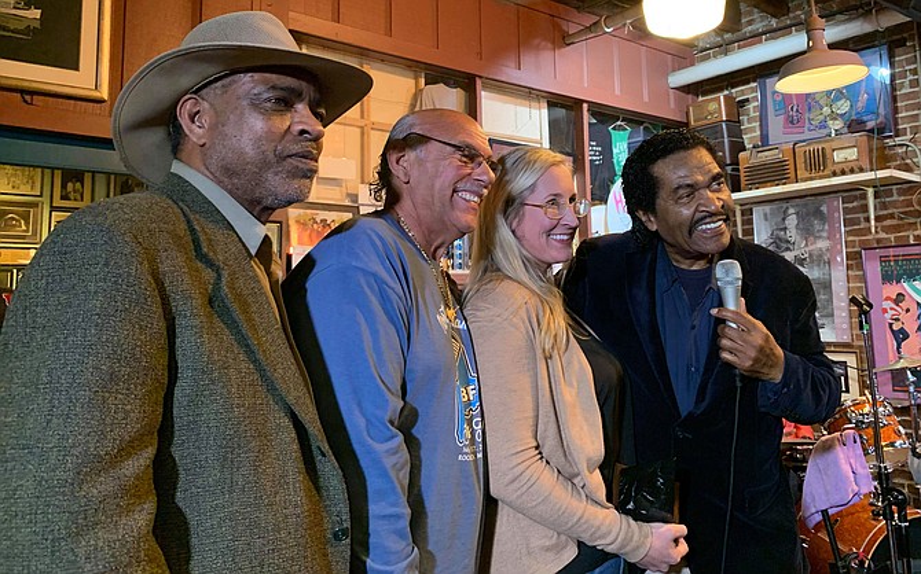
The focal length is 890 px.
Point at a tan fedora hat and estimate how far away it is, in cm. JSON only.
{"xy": [208, 65], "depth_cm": 118.9}
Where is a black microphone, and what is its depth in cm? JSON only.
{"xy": [729, 284], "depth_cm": 153.8}
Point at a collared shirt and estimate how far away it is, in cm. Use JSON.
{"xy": [683, 330], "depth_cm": 172.2}
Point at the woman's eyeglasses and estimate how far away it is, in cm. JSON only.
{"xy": [562, 208], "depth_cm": 164.3}
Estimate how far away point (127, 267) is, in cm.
94.9
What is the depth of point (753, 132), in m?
4.056
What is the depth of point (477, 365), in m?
1.392
